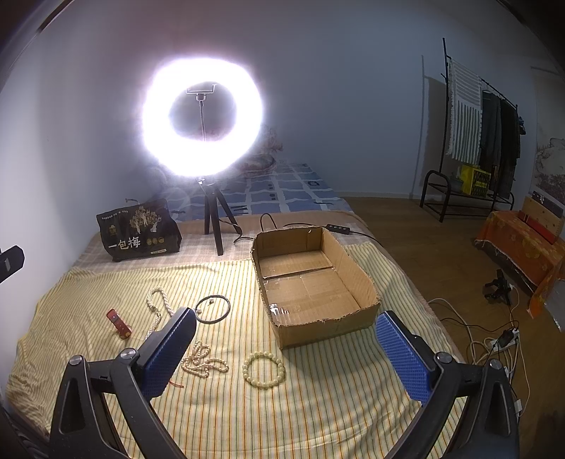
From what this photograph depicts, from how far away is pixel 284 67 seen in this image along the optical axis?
129.6cm

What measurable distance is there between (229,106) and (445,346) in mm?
646

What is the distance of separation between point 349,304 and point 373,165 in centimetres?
183.3

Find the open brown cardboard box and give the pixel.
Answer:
(314, 282)

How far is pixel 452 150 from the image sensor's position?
1.315m

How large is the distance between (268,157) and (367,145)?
1.053 meters

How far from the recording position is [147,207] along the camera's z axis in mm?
468

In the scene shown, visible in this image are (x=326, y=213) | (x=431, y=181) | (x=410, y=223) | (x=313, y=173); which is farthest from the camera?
(x=431, y=181)

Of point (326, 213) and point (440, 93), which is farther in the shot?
point (440, 93)

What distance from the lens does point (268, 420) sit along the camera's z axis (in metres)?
0.206

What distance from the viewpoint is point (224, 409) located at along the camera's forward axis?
0.217 m

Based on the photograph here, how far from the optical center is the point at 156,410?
19.4cm

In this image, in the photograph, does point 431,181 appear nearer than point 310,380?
No

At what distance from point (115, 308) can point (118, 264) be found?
18.7 centimetres

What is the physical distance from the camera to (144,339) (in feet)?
0.974

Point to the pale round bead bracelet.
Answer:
[263, 364]

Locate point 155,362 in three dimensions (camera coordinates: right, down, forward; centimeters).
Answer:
(-4.9, 4.5, 6.3)

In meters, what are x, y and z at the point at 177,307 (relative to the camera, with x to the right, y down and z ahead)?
(-0.205, 0.120, 0.372)

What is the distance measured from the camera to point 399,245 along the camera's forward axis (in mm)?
1212
